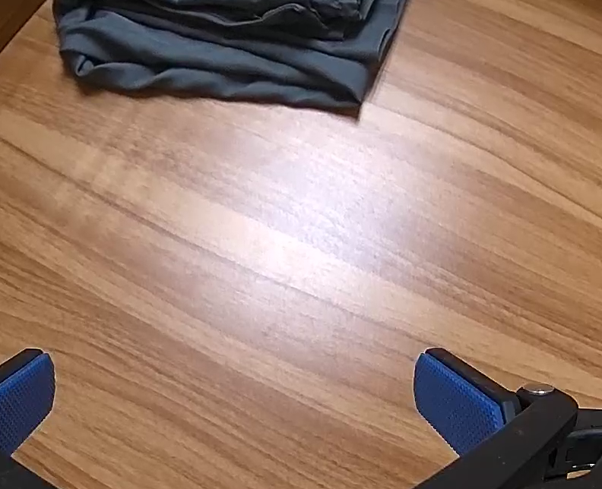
(1) I wonder if point (58, 244) is further away from the camera than point (553, 5). Yes or no?
Solution: no
(2) Tell me how far into the scene point (526, 102) sits, measured from the camera. Measure in inches. Answer in a sentence.
Solution: That's 16.4in.
(3) What's the camera depth reading for point (179, 62) (inches)? Tell me briefly.
Solution: Estimated at 15.8in.
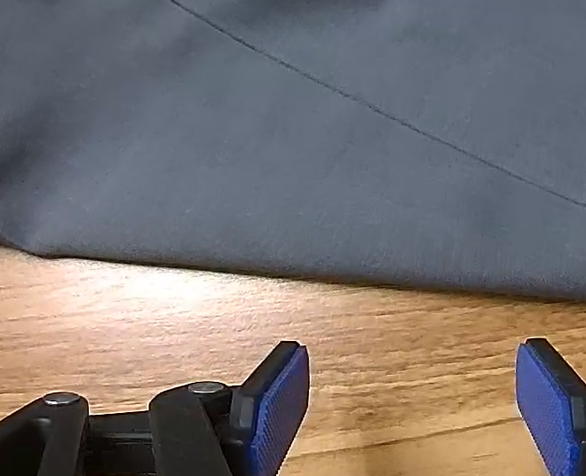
(4) I wonder if point (471, 289) is further away from the camera than point (243, 469). Yes or no?
Solution: yes
(5) Tell me how far into the scene point (96, 424) sits, measured from the camera. Measure in inches. Answer in a sentence.
Solution: That's 4.1in.
(6) What's the camera depth reading for point (119, 180) (inches)? Tell me briefly.
Solution: Estimated at 8.9in.
